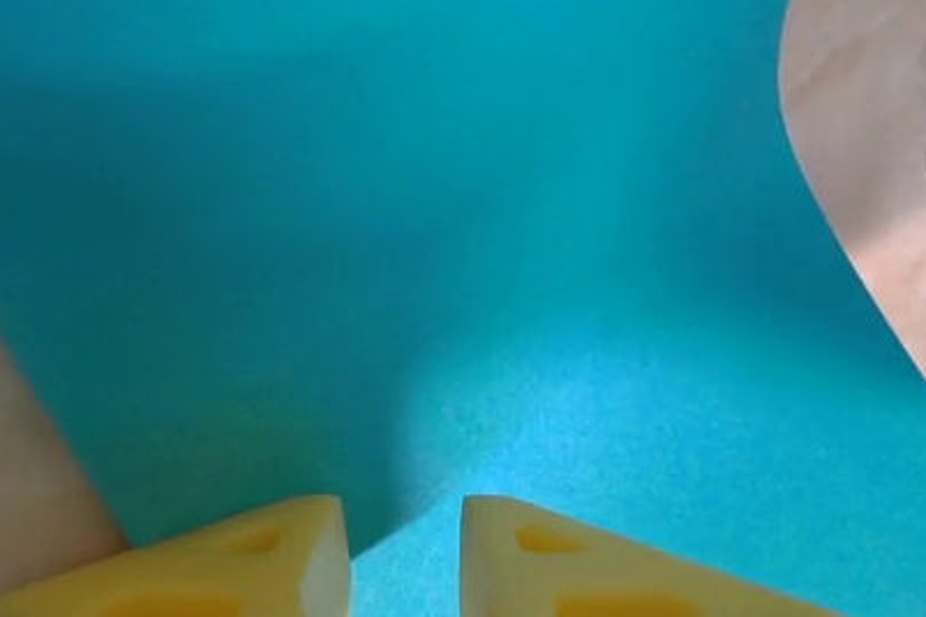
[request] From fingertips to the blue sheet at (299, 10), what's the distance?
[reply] approx. 54 mm
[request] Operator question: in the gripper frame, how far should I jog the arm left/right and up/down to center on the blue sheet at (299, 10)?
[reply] 8 mm left, 53 mm up
